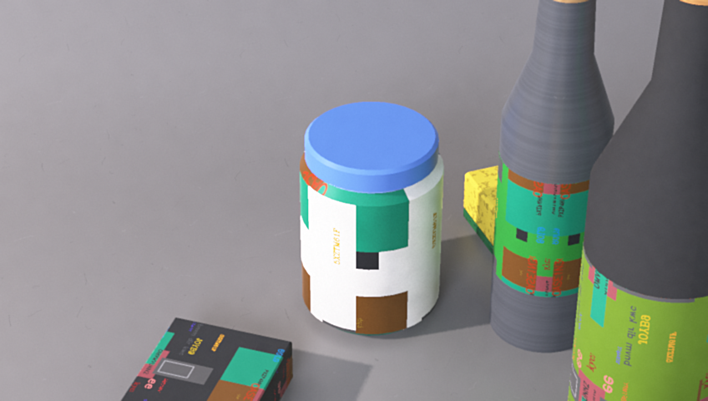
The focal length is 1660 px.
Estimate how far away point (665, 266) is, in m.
0.723
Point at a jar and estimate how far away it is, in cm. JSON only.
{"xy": [371, 217], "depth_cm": 89.3}
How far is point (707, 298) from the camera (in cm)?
73.5
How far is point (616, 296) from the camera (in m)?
0.745
